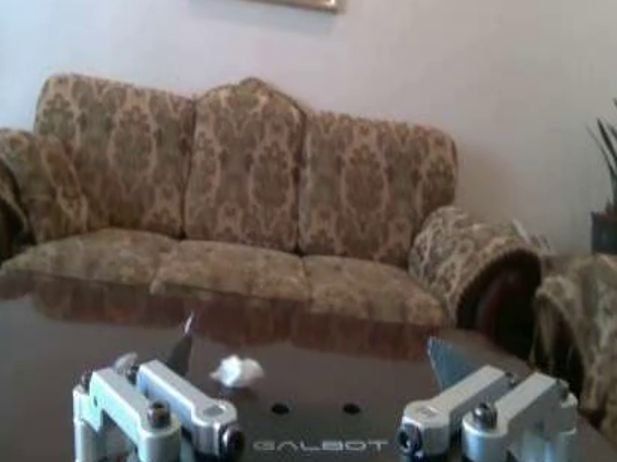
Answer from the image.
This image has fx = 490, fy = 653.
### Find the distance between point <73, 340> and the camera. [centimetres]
about 102.2 centimetres

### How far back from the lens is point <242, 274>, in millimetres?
about 1813 millimetres

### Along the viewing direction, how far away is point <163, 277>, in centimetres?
about 174.4 centimetres

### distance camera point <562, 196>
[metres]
about 2.836 metres

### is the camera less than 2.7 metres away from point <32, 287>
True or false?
true

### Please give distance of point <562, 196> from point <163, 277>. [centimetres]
about 226.9 centimetres

